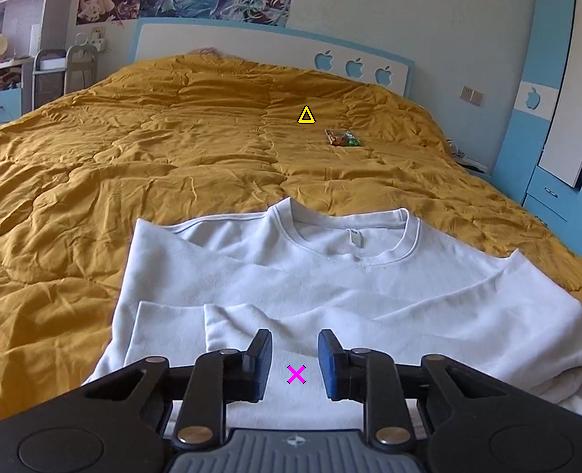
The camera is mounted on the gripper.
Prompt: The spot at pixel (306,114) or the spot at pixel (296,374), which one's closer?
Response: spot at pixel (296,374)

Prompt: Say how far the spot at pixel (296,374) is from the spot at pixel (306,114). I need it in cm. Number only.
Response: 123.0

